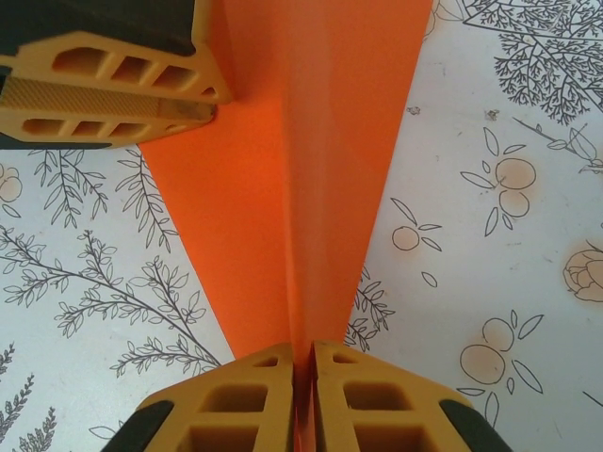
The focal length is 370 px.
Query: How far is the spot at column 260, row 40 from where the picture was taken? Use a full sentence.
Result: Looking through the camera, the spot at column 260, row 40 is about 134 millimeters away.
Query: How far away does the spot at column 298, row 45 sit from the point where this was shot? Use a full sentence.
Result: The spot at column 298, row 45 has a depth from the camera of 129 millimeters.
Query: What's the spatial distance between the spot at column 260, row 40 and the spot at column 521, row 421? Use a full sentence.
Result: The segment joining the spot at column 260, row 40 and the spot at column 521, row 421 has a length of 148 millimeters.
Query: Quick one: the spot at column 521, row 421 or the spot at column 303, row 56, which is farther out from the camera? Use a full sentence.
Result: From the camera's viewpoint, the farther of the spot at column 303, row 56 and the spot at column 521, row 421 is the spot at column 303, row 56.
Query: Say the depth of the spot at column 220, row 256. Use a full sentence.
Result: Relative to the camera, the spot at column 220, row 256 sits at a depth of 121 millimeters.
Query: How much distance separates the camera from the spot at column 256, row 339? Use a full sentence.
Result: Seen from the camera, the spot at column 256, row 339 lies at a depth of 114 millimeters.
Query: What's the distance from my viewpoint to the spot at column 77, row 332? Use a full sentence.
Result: The camera is separated from the spot at column 77, row 332 by 121 millimeters.
